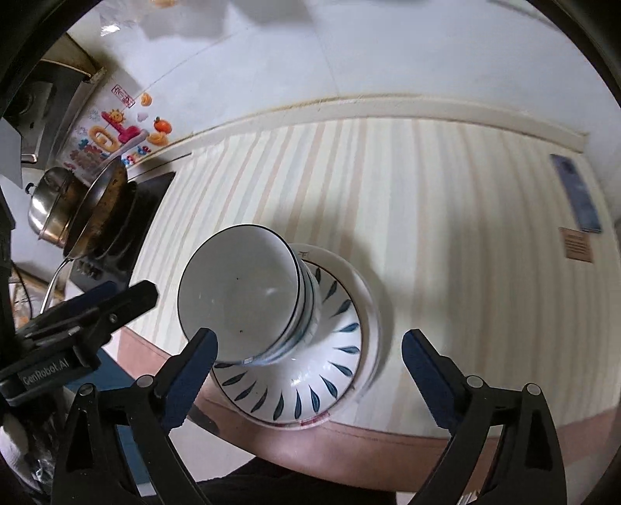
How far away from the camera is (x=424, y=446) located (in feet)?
0.594

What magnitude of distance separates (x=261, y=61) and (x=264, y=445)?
1.883ft

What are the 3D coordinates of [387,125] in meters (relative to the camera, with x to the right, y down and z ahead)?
(0.134, -0.236, 0.349)

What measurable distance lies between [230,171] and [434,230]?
0.381m

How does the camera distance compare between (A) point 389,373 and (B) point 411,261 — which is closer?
(A) point 389,373

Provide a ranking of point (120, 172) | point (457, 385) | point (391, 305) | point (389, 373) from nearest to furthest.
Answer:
point (457, 385) < point (389, 373) < point (391, 305) < point (120, 172)

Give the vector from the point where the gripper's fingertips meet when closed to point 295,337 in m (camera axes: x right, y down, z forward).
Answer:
(-0.012, 0.020, 0.048)

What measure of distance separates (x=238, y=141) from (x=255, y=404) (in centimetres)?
49.7

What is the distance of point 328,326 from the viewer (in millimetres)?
243

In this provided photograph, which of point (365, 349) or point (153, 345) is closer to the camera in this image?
point (365, 349)

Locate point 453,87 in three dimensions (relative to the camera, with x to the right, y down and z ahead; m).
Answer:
(0.234, -0.288, 0.260)

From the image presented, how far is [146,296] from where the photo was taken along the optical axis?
0.399ft

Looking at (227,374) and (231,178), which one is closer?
(227,374)

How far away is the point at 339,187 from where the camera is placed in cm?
33.3

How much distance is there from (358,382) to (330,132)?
390 millimetres

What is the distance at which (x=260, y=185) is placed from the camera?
0.389 meters

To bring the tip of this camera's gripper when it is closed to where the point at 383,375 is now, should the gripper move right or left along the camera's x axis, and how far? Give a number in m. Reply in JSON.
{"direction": "right", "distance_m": 0.078}

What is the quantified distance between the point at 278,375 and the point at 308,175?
0.947ft

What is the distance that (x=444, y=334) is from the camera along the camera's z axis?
0.725 ft

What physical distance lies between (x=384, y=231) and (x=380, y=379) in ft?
0.572

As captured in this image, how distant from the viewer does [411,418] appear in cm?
20.0

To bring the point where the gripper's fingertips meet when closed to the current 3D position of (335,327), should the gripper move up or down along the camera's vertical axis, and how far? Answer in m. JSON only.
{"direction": "down", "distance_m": 0.028}

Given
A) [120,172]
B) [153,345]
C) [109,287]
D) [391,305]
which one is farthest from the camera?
[120,172]

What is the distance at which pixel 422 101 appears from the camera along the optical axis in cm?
30.4

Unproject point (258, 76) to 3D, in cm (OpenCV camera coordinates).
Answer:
(-9.1, -33.4, 32.8)

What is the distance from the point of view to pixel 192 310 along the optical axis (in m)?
0.191

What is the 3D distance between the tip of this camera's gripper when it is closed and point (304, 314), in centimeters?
4.5
